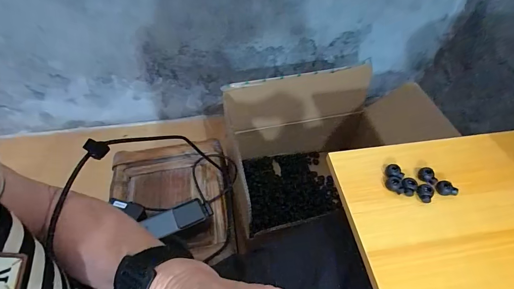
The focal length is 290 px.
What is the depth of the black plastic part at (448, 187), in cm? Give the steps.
Edges: (435, 188), (457, 189)
Physical span ~ 2.7 cm
Apparent span = sqrt((457 - 435)**2 + (189 - 188)**2) = 22 px
Distance = focal length * physical span / apparent span = 290 * 2.7 / 22 = 35.6 cm
